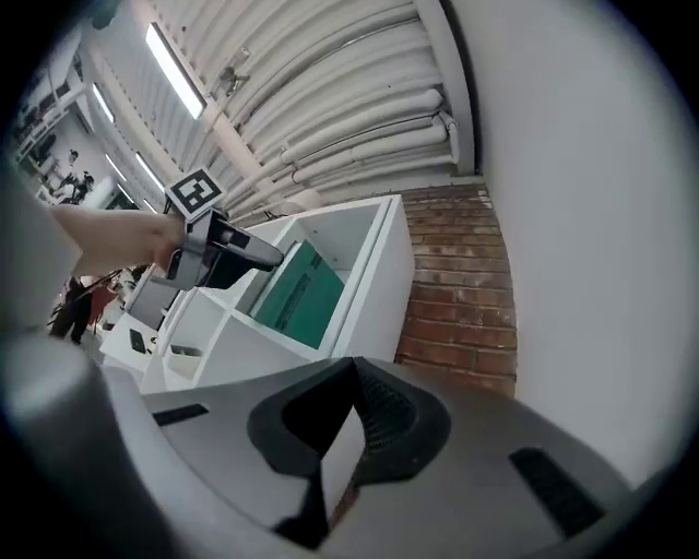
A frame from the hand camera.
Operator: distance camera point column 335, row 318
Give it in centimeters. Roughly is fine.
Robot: 19
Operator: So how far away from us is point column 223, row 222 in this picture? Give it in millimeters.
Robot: 179
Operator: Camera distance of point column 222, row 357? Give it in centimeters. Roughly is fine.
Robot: 28
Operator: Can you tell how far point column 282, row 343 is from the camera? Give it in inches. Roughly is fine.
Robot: 8
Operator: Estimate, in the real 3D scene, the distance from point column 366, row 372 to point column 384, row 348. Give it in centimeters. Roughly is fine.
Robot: 22
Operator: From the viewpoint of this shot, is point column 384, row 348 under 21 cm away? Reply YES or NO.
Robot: NO
